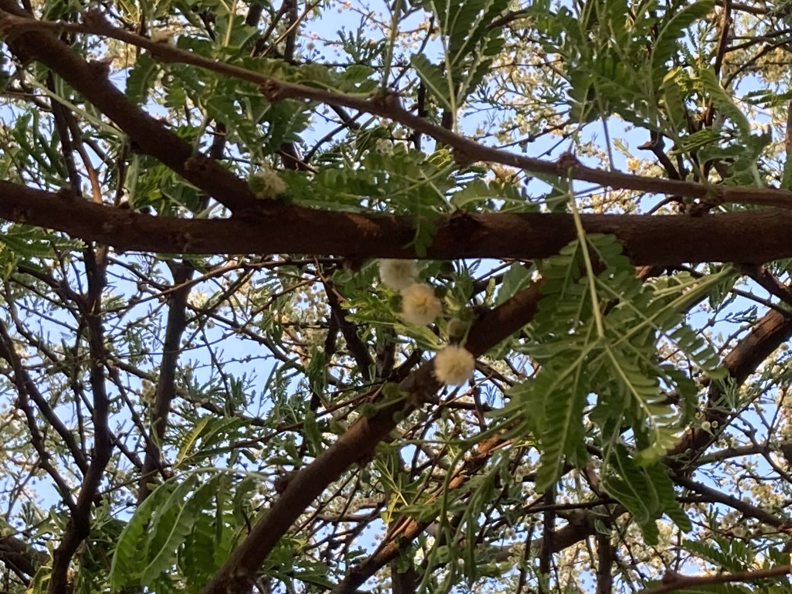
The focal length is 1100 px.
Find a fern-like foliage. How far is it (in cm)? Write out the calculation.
Position in the image: (611, 372)
Edge pixels: (599, 237), (651, 541)
Span in the image = √((651 − 599)² + (541 − 237)²) = 308 px
True span ≈ 10.6 cm
Depth = focal length × true span ÷ span in the image = 1100 × 10.6 ÷ 308 = 37.9 cm
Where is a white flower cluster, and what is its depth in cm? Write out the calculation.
Position in the image: (425, 314)
Edge pixels: (389, 259), (465, 381)
Span in the image = √((465 − 389)² + (381 − 259)²) = 144 px
True span ≈ 5.4 cm
Depth = focal length × true span ÷ span in the image = 1100 × 5.4 ÷ 144 = 41.2 cm
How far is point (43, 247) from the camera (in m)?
0.505
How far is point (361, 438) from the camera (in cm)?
43.6
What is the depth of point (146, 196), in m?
0.462
